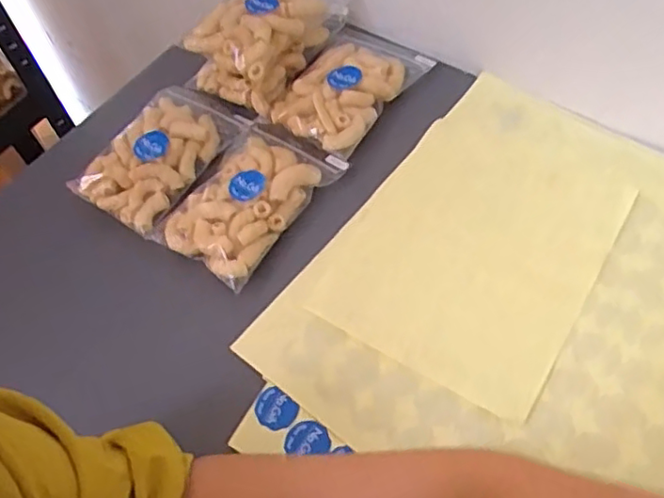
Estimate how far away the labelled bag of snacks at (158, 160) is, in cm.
51.6
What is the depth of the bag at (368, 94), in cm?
52.9
